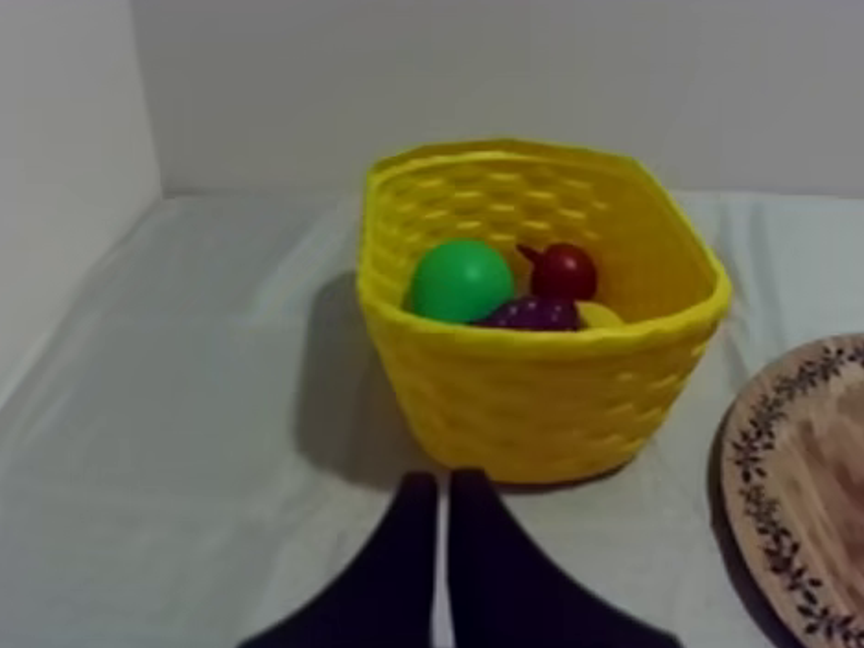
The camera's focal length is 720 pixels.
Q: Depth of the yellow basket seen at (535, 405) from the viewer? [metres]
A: About 0.333 m.
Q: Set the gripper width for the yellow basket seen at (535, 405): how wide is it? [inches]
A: Roughly 6.7 in.
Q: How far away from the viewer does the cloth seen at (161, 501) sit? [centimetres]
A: Roughly 37.8 cm.
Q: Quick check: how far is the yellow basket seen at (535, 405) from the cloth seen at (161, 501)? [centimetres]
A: Around 21.6 cm.
